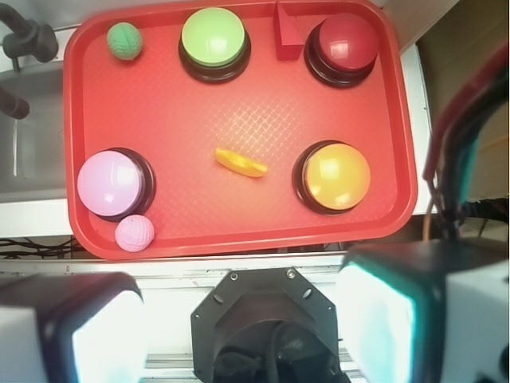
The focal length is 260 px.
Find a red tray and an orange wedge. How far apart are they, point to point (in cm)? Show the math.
Red tray: pixel (402, 136), depth ≈ 31.2 cm
Orange wedge: pixel (241, 163), depth ≈ 29.4 cm
Difference in the image plane ≈ 20.1 cm
Depth difference = 31.2 - 29.4 = 1.8 cm
Distance = √(difference in the image plane² + depth difference²) = √(20.1² + 1.8²) = 20.2 cm
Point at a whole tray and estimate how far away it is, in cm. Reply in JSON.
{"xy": [239, 219], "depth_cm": 31.3}
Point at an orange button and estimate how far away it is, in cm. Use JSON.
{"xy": [337, 175], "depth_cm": 28.1}
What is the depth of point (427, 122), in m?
0.324
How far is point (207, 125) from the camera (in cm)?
31.9
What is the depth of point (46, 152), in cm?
31.5
